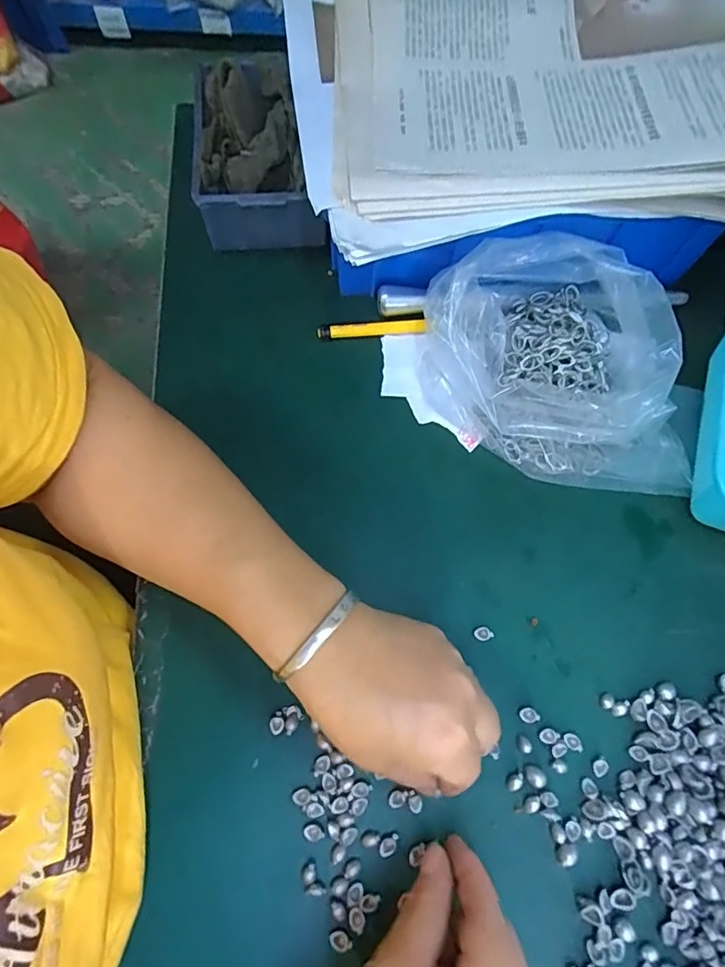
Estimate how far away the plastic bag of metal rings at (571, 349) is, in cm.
34.0
